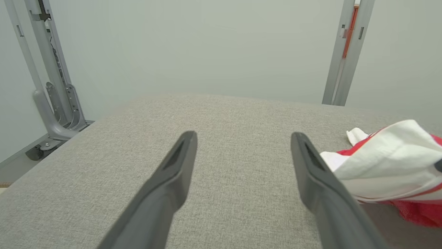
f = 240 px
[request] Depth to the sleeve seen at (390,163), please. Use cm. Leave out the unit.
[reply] 16.4
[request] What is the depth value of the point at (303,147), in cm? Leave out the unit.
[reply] 9.5
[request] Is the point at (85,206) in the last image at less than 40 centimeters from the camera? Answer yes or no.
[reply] yes
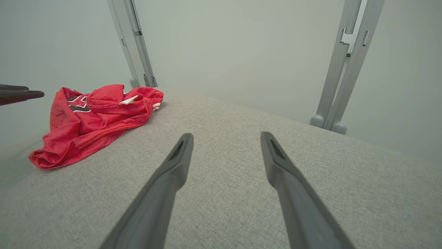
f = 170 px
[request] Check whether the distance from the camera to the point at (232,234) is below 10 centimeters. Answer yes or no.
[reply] no
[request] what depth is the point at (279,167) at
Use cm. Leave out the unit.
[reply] 8.2
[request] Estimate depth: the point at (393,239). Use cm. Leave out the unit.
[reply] 14.4
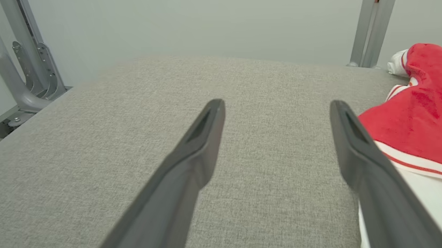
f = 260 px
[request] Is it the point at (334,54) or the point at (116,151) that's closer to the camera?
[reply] point at (116,151)
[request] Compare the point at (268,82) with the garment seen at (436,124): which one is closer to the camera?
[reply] garment seen at (436,124)
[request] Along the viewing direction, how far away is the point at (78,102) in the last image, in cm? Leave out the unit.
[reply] 38.9
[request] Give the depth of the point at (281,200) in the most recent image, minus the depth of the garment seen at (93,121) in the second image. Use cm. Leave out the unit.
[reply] -8.6
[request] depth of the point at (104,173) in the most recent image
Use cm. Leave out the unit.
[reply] 27.2
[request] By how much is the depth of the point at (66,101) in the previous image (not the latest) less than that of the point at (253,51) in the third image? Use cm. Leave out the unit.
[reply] 42.8
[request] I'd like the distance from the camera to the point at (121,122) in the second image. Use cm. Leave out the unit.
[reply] 31.1
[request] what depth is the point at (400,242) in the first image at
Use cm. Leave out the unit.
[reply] 20.6
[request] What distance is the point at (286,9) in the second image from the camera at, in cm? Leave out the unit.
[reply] 49.3
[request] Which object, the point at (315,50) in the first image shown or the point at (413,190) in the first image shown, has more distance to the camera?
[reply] point at (315,50) in the first image shown
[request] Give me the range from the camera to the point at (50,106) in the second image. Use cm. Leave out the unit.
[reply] 77.4
